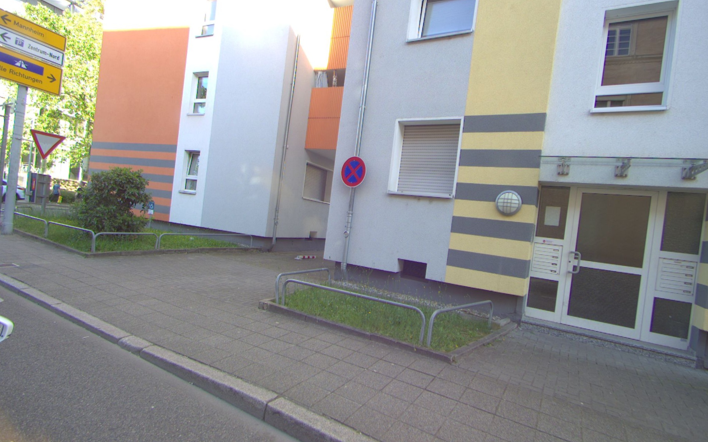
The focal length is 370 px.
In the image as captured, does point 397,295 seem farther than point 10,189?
No

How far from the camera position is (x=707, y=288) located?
15.4 ft

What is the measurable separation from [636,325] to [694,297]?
0.80m

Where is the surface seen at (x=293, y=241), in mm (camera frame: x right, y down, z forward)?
(-2250, 762, 13603)

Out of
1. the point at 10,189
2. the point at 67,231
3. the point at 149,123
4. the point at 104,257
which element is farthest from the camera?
the point at 10,189

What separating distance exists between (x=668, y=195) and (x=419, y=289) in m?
3.93

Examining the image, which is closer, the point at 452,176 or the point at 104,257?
the point at 452,176

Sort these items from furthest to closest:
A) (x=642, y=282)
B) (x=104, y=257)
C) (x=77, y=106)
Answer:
(x=77, y=106) > (x=104, y=257) > (x=642, y=282)

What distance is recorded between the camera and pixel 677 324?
506 centimetres

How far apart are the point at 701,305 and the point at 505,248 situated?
8.19ft

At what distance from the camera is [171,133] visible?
1400 centimetres

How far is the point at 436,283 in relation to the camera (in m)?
6.52

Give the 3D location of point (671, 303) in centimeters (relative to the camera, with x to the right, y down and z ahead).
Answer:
(449, 112, 510)

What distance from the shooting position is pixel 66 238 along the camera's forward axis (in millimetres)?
9029

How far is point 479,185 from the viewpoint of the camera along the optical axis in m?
6.08

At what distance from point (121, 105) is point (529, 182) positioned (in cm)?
1627

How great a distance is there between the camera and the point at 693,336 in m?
4.92

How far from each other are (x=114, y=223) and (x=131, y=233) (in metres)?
0.52

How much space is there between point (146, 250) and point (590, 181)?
9407 millimetres

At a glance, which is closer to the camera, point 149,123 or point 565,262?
point 565,262

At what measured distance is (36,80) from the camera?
9.70 metres

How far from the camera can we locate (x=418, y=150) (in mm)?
7018

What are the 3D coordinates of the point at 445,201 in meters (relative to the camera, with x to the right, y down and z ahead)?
(1.61, -0.33, 6.37)
